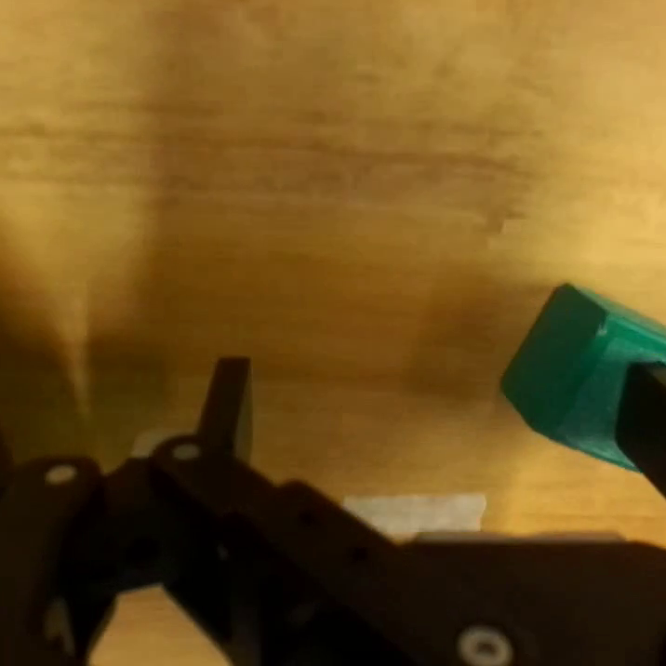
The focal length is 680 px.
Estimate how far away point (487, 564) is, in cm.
9.1
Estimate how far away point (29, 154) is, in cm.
14.6
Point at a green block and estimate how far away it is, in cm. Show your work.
Pixel: (592, 337)
Edge pixels: (568, 446), (646, 318)
Span in pixels = sqrt((646 - 568)^2 + (446 - 318)^2) = 150 px
Actual span ≈ 3.4 cm
Distance = focal length * actual span / span in pixels = 680 * 3.4 / 150 = 15.4 cm
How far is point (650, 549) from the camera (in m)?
0.095
